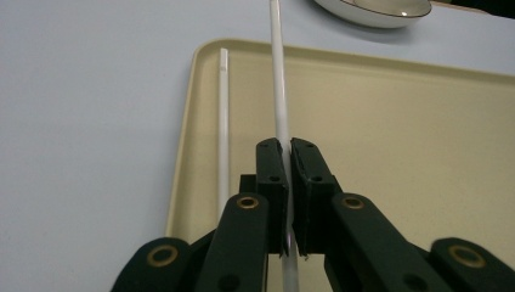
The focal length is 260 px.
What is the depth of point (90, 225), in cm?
12.4
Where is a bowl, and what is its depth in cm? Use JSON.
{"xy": [374, 13], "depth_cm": 29.1}
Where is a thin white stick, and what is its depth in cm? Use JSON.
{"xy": [290, 270], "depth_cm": 8.7}
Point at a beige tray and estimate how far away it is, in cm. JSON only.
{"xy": [408, 123], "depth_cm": 21.6}
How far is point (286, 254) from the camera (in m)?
0.089
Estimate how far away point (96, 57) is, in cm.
20.1
